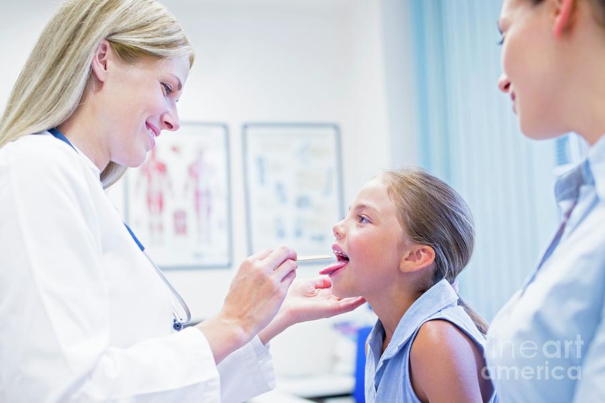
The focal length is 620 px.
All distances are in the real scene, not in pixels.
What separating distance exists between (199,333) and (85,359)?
0.74 feet

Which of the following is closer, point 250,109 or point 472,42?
point 472,42

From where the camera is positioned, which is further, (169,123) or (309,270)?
(309,270)

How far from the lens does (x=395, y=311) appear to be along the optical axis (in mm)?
1603

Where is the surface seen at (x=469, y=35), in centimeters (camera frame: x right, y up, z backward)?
(95, 94, -352)

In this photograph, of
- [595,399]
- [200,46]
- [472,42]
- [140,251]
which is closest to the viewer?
[595,399]

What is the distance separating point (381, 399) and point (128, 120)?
840mm

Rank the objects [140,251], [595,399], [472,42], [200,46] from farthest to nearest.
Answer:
[200,46]
[472,42]
[140,251]
[595,399]

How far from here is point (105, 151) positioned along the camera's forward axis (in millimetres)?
1316

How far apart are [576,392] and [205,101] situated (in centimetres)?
360

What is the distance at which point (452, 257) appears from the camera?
1.61 meters

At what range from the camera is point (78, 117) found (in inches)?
50.2

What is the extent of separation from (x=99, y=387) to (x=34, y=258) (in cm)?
23

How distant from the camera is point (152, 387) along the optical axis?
1031 millimetres

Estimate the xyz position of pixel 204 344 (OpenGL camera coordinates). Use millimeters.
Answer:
(-175, -257, -1114)

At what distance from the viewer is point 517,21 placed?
851 millimetres

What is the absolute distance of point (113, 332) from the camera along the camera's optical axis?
112cm

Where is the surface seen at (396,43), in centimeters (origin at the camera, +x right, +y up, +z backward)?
(61, 102, -401)

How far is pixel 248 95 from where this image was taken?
420cm

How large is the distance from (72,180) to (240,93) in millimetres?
3176

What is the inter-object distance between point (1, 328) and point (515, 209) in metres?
2.70

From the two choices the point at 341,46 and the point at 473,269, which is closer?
the point at 473,269

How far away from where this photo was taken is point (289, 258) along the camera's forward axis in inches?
51.9
